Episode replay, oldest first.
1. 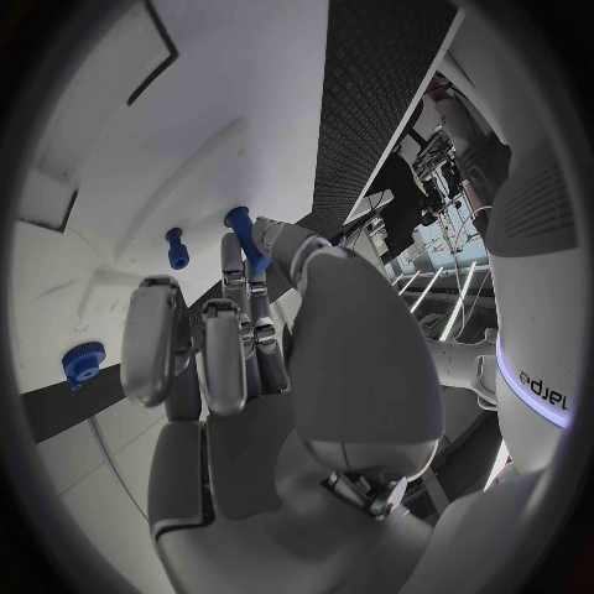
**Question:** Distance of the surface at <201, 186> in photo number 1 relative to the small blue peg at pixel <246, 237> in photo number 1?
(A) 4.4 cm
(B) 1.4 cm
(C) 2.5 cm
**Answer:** (A) 4.4 cm

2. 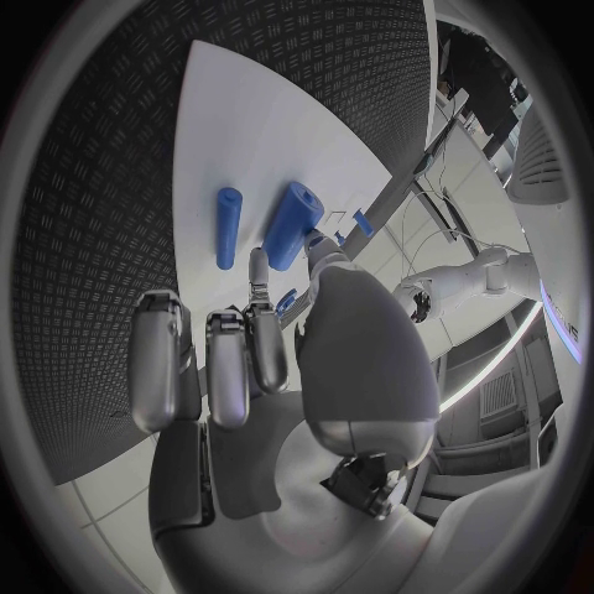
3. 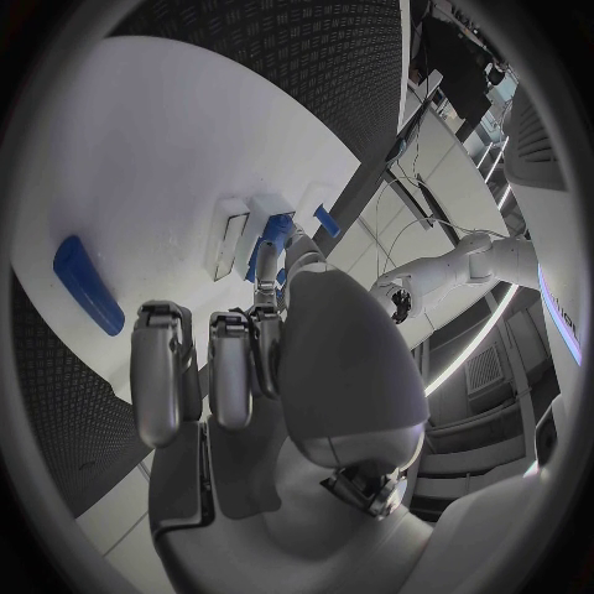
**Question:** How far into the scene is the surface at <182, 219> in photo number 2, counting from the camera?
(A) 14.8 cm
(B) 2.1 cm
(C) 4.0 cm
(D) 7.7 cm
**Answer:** (D) 7.7 cm

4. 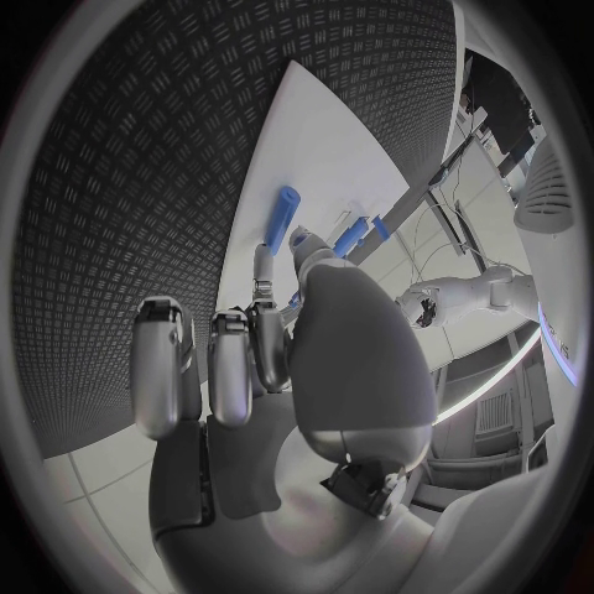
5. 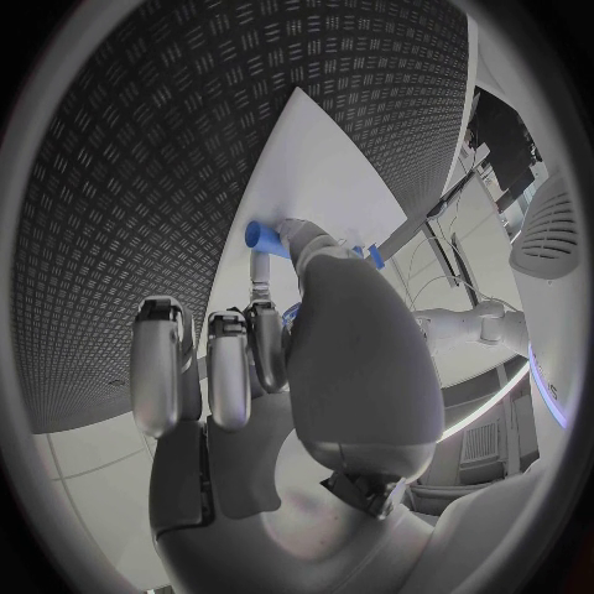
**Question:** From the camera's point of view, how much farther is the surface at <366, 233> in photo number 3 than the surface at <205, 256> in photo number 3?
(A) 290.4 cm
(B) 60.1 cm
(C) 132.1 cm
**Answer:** (C) 132.1 cm

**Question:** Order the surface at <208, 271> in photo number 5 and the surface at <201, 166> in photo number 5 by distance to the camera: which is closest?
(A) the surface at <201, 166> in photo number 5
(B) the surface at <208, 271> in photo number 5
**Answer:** (A) the surface at <201, 166> in photo number 5

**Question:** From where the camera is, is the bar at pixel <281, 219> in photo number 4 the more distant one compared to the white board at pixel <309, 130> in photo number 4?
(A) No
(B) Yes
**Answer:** (B) Yes

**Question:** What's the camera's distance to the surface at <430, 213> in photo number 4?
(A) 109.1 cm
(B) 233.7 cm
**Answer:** (A) 109.1 cm

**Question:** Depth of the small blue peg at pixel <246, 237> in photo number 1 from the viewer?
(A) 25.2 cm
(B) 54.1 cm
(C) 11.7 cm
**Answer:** (C) 11.7 cm

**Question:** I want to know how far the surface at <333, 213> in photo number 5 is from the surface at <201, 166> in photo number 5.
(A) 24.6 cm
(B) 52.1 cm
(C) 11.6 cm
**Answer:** (C) 11.6 cm

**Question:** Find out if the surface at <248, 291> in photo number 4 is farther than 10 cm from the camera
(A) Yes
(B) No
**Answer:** (A) Yes

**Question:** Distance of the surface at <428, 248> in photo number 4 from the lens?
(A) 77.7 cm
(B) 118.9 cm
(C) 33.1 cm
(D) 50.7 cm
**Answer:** (B) 118.9 cm

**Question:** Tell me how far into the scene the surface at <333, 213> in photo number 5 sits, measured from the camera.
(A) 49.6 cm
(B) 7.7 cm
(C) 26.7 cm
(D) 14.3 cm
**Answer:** (D) 14.3 cm

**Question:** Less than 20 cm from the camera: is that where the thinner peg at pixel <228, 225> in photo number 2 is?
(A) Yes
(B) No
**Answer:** (A) Yes

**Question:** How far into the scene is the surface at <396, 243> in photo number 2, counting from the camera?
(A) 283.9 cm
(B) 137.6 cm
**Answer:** (B) 137.6 cm

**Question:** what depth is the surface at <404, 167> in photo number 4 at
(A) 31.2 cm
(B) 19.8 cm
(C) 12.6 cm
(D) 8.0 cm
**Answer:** (B) 19.8 cm

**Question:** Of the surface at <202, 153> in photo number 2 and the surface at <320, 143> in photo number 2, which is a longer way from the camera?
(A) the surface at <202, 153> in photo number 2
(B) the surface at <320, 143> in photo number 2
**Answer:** (B) the surface at <320, 143> in photo number 2

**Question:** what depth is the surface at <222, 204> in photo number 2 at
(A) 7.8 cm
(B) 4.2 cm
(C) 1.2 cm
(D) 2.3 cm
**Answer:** (A) 7.8 cm

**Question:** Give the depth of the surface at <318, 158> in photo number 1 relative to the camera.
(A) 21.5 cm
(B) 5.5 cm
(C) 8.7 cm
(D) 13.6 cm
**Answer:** (D) 13.6 cm

